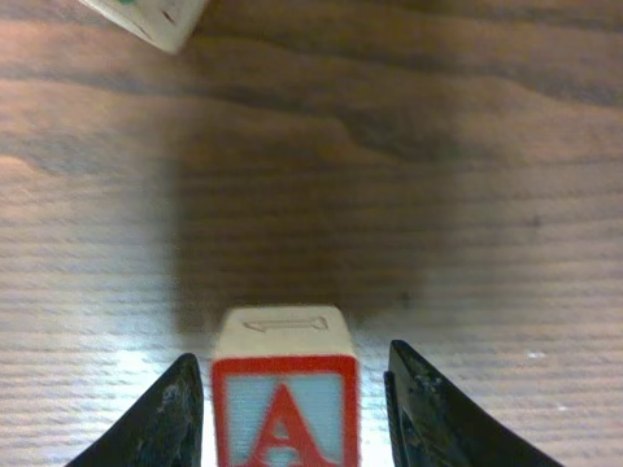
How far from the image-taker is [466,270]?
11.3cm

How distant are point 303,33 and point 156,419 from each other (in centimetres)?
9.0

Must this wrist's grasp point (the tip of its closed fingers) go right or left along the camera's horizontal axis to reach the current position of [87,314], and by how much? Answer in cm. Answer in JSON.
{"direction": "left", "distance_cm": 5.3}

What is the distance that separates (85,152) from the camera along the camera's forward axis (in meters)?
0.102

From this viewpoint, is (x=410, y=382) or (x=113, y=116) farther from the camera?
(x=113, y=116)

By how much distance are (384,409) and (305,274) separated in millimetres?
44

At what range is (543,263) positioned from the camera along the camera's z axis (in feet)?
0.373

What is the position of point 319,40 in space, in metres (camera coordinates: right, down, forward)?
(0.002, -0.047, 0.103)

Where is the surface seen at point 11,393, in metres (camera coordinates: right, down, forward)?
(-0.082, 0.044, 0.109)

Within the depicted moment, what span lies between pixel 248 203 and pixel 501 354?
0.258 feet

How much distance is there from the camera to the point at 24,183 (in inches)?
4.03

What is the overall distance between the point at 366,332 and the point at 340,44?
0.074 m

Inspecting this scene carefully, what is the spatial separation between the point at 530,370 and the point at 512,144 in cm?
6.0

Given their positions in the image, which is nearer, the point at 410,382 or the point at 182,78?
the point at 410,382

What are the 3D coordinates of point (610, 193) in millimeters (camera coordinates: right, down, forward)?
(76, -10, 112)

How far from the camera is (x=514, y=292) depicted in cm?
11.4

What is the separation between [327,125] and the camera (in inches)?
4.15

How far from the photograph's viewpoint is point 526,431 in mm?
120

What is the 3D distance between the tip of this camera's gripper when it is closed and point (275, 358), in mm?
17

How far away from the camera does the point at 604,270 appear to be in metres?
0.115

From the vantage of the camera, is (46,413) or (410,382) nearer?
(410,382)

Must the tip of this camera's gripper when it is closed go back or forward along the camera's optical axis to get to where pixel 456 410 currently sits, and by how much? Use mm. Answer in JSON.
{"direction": "back", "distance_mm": 28}

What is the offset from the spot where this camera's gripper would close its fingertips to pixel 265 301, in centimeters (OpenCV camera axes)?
(-0.5, -1.7, 1.6)

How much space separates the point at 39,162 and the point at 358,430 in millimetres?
99

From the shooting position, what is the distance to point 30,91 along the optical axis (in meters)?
0.100
